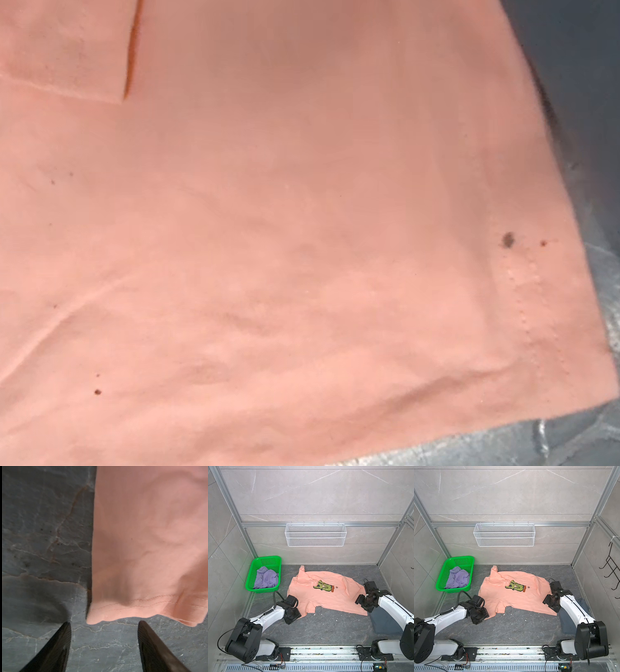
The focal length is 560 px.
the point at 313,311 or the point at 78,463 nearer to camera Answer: The point at 313,311.
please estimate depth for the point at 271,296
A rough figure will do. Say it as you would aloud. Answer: One hundred seventy millimetres.
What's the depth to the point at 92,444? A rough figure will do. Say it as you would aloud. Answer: One hundred ninety-three millimetres.
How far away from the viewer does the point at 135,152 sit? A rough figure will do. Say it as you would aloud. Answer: One hundred sixty-seven millimetres.
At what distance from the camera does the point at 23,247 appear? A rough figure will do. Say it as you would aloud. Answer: One hundred eighty millimetres.
